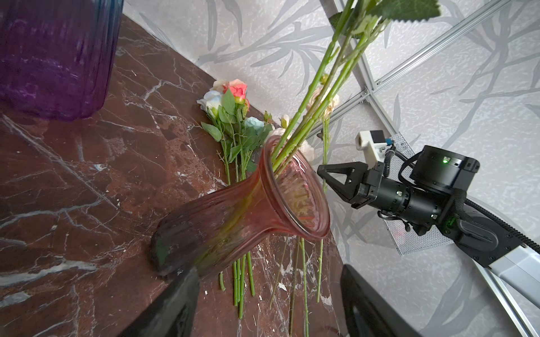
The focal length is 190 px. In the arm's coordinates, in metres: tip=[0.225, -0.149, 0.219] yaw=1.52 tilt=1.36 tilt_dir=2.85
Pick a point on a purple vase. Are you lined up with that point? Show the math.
Purple vase: at (59, 36)
Where the gripper would land if it went straight down: (109, 328)
Offset right in the picture: about -0.172 m
Offset up in the picture: about 0.174 m
Picture right, in the arm's axes = (cos(yaw), sin(yaw)) = (cos(1.52), sin(1.52)) = (0.051, 0.999)
Picture up, in the arm's axes = (-sin(yaw), cos(yaw)) = (-0.999, 0.051)
Move = offset right * picture right + offset up * picture up = -0.172 * (0.051, 0.999) + 0.174 * (-0.999, 0.051) = (-0.183, -0.163) m
Goal = tip + move = (0.225, -0.149) + (-0.183, -0.163) = (0.042, -0.312) m
Length of the move = sqrt((-0.183)^2 + (-0.163)^2) = 0.245 m
Lined up (within 0.02 m)? 0.245 >= 0.02, so no
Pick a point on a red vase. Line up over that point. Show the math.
Red vase: at (220, 225)
Where the gripper would land if it went straight down: (109, 328)
Offset right in the picture: about 0.025 m
Offset up in the picture: about 0.070 m
Picture right, in the arm's axes = (cos(yaw), sin(yaw)) = (cos(1.52), sin(1.52)) = (0.051, 0.999)
Picture up, in the arm's axes = (-sin(yaw), cos(yaw)) = (-0.999, 0.051)
Move = offset right * picture right + offset up * picture up = 0.025 * (0.051, 0.999) + 0.070 * (-0.999, 0.051) = (-0.069, 0.029) m
Goal = tip + move = (0.225, -0.149) + (-0.069, 0.029) = (0.156, -0.120) m
Length of the move = sqrt((-0.069)^2 + 0.029^2) = 0.075 m
Lined up before moving (within 0.02 m)? 0.075 >= 0.02, so no
